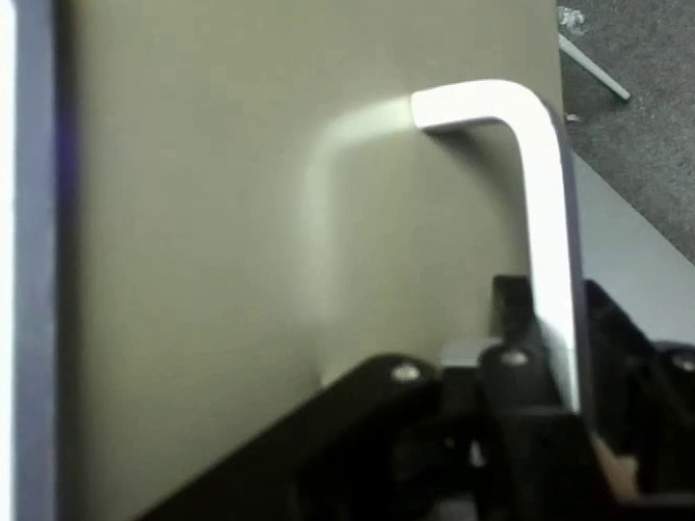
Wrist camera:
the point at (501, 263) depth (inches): 7.3
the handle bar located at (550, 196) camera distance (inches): 5.9
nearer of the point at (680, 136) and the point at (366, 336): point at (366, 336)
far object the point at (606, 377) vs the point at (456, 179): point at (456, 179)
